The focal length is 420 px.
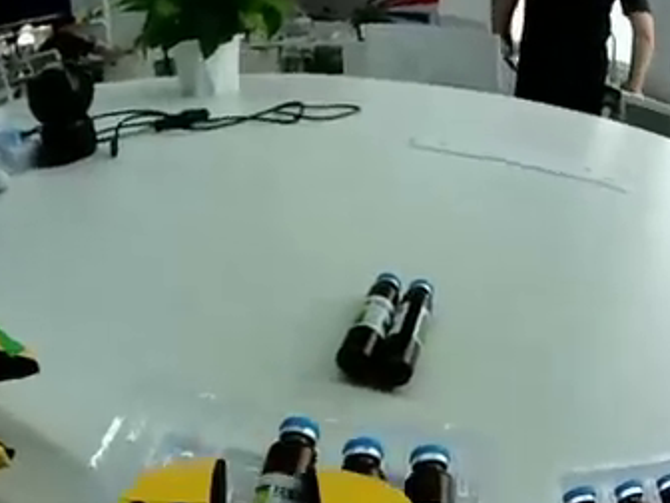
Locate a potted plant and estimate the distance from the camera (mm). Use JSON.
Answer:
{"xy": [202, 6], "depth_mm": 683}

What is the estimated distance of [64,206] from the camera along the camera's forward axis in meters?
0.35

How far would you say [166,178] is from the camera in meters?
0.40

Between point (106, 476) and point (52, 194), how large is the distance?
0.36m

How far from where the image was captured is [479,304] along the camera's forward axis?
24.1cm

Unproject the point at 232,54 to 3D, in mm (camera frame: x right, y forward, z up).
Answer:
(-218, 845, 441)

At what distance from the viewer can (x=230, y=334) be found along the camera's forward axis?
0.21m

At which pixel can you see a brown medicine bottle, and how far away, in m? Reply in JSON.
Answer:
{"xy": [274, 492], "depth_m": 0.097}

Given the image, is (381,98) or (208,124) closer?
(208,124)

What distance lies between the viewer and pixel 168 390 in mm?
175

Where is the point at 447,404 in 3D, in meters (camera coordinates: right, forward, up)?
(0.052, 0.177, -0.068)

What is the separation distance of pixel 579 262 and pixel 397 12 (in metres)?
5.84

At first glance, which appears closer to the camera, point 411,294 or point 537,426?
point 537,426

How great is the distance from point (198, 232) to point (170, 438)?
0.18 m

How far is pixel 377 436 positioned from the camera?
16.2 centimetres

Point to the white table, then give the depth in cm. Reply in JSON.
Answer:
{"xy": [224, 238], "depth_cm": 29.9}

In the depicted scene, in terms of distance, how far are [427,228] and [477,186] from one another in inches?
4.73

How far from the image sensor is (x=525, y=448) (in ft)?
0.51

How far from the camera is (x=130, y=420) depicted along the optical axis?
158 millimetres

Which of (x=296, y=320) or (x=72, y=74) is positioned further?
(x=72, y=74)

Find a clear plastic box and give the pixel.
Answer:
(158,448)
